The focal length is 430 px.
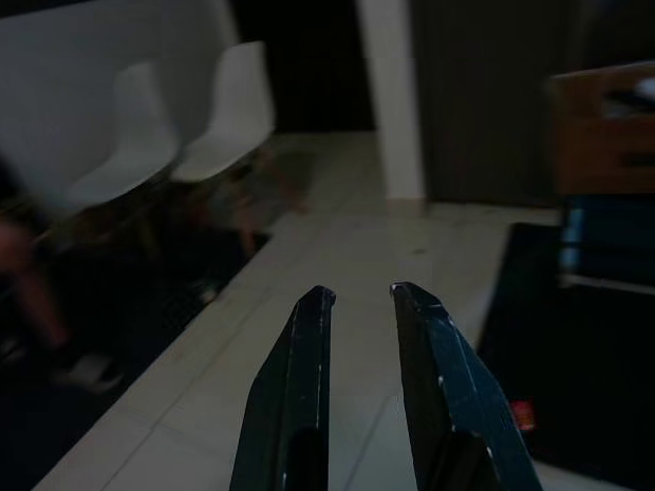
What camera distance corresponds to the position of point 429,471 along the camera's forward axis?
0.071 metres

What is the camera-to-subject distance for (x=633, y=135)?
2.697ft

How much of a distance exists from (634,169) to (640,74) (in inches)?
10.04

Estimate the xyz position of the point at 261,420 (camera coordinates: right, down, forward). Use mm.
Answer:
(-10, 28, 69)

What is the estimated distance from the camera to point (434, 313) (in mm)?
90

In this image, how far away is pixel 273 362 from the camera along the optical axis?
86 millimetres

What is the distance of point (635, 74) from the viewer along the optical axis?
93.9cm

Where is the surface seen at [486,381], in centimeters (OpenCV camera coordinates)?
(2.6, 2.3, 7.2)

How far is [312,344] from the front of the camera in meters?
0.082

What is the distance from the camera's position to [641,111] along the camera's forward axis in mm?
885

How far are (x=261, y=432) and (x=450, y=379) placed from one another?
31mm

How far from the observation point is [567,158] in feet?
2.931

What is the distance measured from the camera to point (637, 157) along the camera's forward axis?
83.7 centimetres

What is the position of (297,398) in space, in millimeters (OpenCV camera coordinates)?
(-5, 24, 68)
